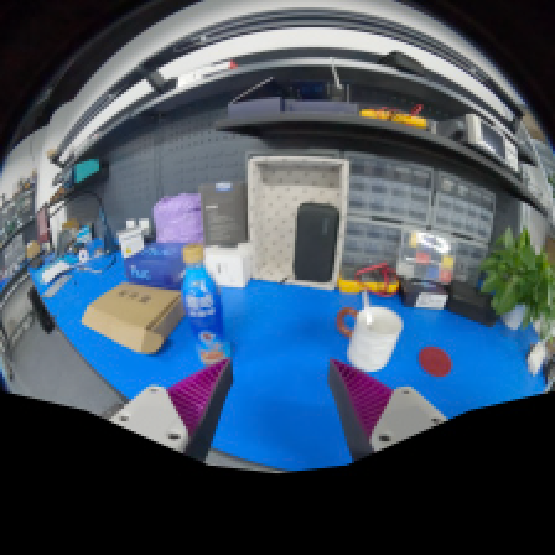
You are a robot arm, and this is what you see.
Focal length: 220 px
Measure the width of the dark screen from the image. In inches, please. About 4.1 inches
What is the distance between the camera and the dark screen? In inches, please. About 21.4 inches
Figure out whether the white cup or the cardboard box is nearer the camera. The white cup
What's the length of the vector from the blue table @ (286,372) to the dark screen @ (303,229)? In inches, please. About 13.8 inches
